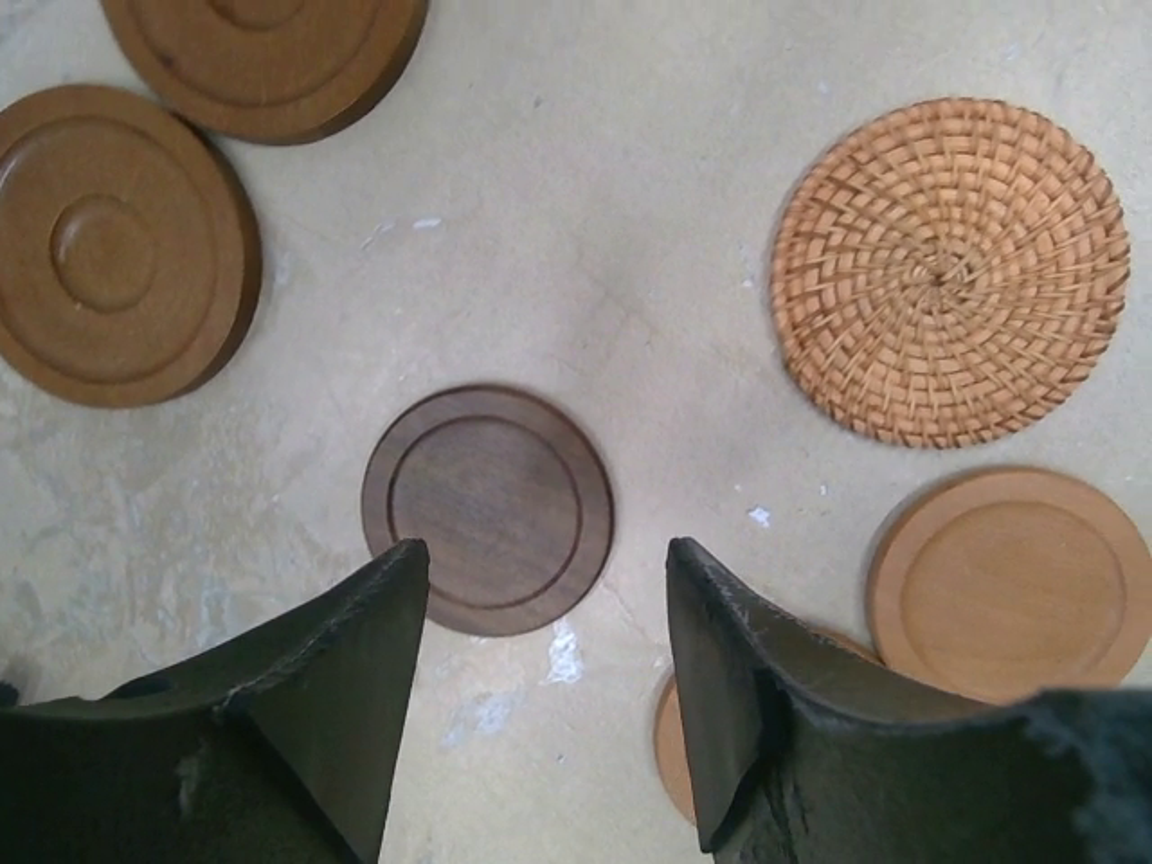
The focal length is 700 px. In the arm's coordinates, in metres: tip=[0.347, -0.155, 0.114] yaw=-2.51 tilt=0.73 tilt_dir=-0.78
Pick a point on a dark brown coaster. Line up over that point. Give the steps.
Dark brown coaster: pixel (258, 71)
Where the gripper would land: (594, 481)
Gap right in the image ≈ -0.110 m
Gap up in the image ≈ 0.135 m
Image right, in the arm's axes = (cos(yaw), sin(yaw)) = (cos(-2.51), sin(-2.51)) = (-0.807, -0.590)
Image up, in the arm's axes = (-sin(yaw), cos(yaw)) = (0.590, -0.807)
Move = gap right * image right + gap up * image up = -0.110 * (-0.807, -0.590) + 0.135 * (0.590, -0.807) = (0.168, -0.044) m
Goal = tip + move = (0.347, -0.155) + (0.168, -0.044) = (0.515, -0.199) m
Distance to move = sqrt(0.168^2 + (-0.044)^2) = 0.174 m
Lined up to begin with (within 0.02 m)? 0.174 >= 0.02, so no
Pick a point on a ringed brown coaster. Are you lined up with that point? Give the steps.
Ringed brown coaster: pixel (949, 256)
Where the gripper would land: (594, 481)
Gap right in the image ≈ 0.111 m
Gap up in the image ≈ 0.074 m
Image right, in the arm's axes = (cos(yaw), sin(yaw)) = (cos(-2.51), sin(-2.51)) = (-0.807, -0.590)
Image up, in the arm's axes = (-sin(yaw), cos(yaw)) = (0.590, -0.807)
Move = gap right * image right + gap up * image up = 0.111 * (-0.807, -0.590) + 0.074 * (0.590, -0.807) = (-0.046, -0.125) m
Goal = tip + move = (0.347, -0.155) + (-0.046, -0.125) = (0.301, -0.280) m
Distance to move = sqrt((-0.046)^2 + (-0.125)^2) = 0.133 m
Lined up (within 0.02 m)? 0.133 >= 0.02, so no
